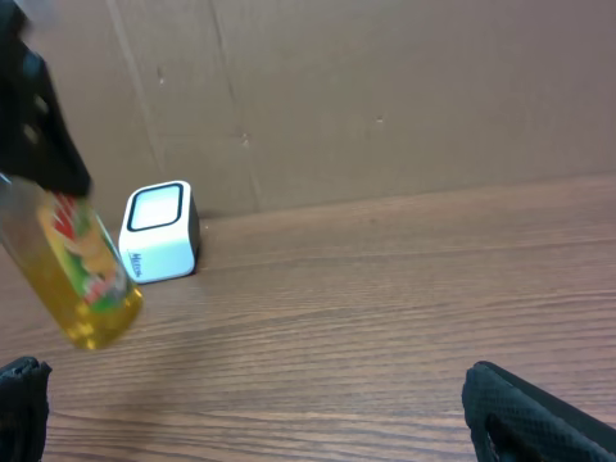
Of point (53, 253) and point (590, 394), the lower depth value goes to point (53, 253).
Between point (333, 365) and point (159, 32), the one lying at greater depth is point (159, 32).
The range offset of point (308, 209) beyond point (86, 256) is 39.7 cm.
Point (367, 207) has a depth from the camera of 60.4 cm.
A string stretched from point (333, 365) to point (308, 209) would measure 32.1 cm.
